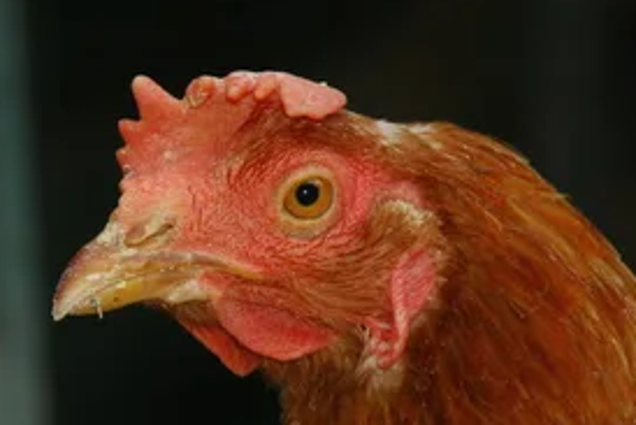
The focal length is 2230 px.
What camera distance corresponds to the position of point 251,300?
167 cm

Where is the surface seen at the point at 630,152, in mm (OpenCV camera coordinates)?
(766, -148, 5491)

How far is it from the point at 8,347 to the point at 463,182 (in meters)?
1.57

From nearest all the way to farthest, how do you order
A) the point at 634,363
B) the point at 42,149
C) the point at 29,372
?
the point at 634,363 → the point at 29,372 → the point at 42,149

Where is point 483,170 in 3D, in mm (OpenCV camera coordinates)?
(123, -31, 1662)

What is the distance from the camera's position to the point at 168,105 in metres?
1.66

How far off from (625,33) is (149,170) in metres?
3.85

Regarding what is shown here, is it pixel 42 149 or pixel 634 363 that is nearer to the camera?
pixel 634 363

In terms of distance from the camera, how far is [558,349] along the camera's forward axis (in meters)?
1.60

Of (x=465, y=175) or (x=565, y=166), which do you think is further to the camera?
(x=565, y=166)

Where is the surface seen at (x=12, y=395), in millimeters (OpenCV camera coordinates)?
(-428, 257, 3115)

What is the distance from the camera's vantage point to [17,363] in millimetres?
3113

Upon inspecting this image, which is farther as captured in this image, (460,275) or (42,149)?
(42,149)

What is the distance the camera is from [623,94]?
5431 mm

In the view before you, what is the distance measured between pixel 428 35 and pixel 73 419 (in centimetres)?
122

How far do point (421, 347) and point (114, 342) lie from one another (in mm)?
3520

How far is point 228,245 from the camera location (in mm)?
1653

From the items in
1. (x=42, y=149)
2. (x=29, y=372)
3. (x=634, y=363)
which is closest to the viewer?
(x=634, y=363)

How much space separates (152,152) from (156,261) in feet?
0.30

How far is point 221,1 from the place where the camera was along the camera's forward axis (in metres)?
4.89

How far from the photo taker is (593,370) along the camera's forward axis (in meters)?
1.60

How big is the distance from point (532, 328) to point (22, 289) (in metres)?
1.63

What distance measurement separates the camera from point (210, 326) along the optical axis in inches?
67.1
